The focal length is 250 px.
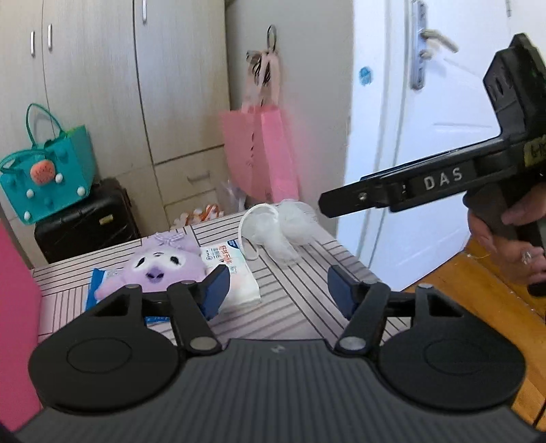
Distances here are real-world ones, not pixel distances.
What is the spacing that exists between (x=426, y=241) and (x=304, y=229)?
31.12 inches

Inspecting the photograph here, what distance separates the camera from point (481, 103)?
0.606 metres

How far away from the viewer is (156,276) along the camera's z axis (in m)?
0.183

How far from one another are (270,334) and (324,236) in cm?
14.9

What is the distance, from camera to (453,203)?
805mm

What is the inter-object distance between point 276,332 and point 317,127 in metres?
0.460

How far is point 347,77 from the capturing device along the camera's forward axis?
0.416 meters

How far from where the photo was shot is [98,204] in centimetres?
63.9

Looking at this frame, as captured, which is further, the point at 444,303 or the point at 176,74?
the point at 176,74

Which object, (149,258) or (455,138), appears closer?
(149,258)

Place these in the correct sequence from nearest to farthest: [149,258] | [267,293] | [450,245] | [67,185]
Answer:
[149,258] < [267,293] < [67,185] < [450,245]

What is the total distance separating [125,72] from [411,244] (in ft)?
3.793

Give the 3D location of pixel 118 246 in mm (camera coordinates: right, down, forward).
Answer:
(-204, 47, 284)

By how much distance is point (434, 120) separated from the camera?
21.26 inches

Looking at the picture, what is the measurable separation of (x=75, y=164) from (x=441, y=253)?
4.817 feet

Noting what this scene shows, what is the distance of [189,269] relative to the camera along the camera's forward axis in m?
0.194

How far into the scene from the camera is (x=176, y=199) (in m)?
1.020

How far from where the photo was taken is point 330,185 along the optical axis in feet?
1.854

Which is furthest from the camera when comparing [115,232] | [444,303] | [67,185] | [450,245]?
[450,245]

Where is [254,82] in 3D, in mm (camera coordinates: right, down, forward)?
(-64, -368, 666)

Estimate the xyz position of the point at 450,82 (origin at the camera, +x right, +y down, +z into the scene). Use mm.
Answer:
(471, -344, 502)

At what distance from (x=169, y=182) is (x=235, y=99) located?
0.424m

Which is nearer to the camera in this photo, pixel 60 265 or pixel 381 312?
pixel 381 312
